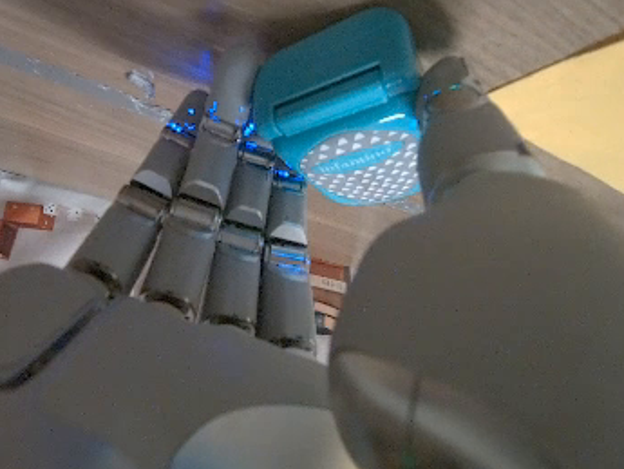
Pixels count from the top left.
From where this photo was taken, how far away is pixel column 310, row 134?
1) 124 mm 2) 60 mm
1
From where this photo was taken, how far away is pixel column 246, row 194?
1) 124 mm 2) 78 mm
1
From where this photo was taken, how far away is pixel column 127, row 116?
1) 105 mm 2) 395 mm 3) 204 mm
3
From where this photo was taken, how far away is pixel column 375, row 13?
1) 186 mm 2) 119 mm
2
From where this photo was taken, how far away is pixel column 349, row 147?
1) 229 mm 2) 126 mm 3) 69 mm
2
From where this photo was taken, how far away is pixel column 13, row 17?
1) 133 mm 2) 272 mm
1
